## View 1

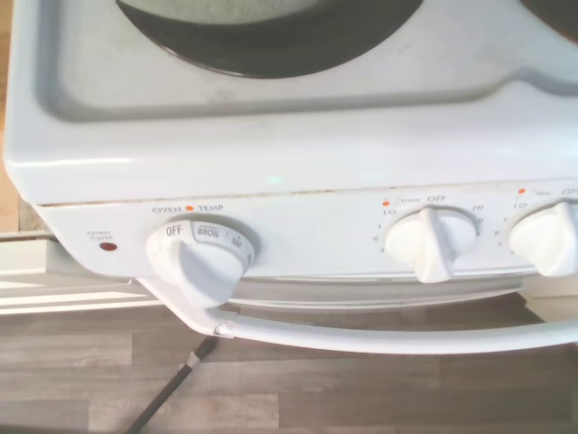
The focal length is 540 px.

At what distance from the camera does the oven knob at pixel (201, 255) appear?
291 millimeters
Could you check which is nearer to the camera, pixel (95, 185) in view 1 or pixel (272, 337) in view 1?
pixel (95, 185) in view 1
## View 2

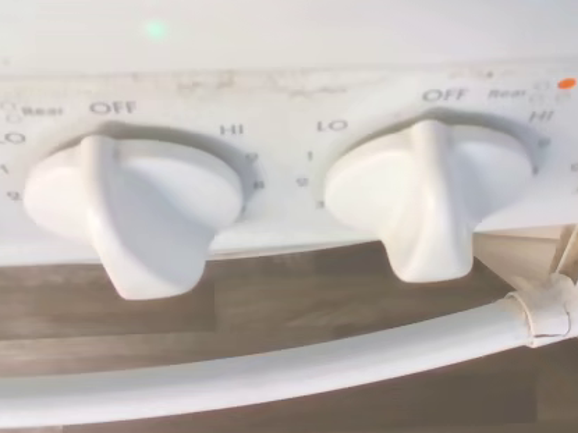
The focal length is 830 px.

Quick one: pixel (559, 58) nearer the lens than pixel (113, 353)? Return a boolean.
true
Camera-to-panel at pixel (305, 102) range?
176 millimeters
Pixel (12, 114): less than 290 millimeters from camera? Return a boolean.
true
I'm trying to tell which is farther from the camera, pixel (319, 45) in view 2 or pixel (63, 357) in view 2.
pixel (63, 357) in view 2
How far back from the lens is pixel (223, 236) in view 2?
229 millimeters
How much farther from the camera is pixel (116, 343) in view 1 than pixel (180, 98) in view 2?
1009 millimeters
